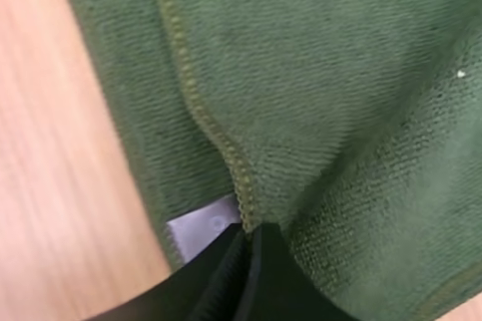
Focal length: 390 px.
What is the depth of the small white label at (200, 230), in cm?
13.5
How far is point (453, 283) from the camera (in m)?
0.166
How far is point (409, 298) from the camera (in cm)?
16.0
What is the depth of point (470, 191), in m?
0.173
